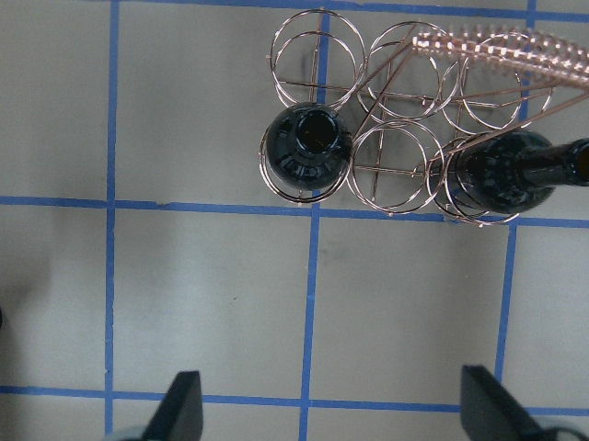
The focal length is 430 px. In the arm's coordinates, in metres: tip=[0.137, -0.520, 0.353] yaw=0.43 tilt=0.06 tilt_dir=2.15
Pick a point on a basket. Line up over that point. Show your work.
Basket: pixel (502, 46)
Going straight down, the gripper lands at: (310, 257)
Gap right in the picture ≈ 0.078 m
Gap up in the picture ≈ 0.131 m
Picture right, in the arm's axes = (cos(yaw), sin(yaw)) = (cos(0.43), sin(0.43)) = (0.909, 0.417)
Picture up, in the arm's axes = (-sin(yaw), cos(yaw)) = (-0.417, 0.909)
Move = gap right × picture right + gap up × picture up = 0.078 × (0.909, 0.417) + 0.131 × (-0.417, 0.909) = (0.016, 0.152) m
Target = tip + move = (0.137, -0.520) + (0.016, 0.152) = (0.153, -0.368) m
Distance to move = √(0.016² + 0.152²) = 0.153 m
Lined up before moving (within 0.02 m)? 0.153 ≥ 0.02, so no
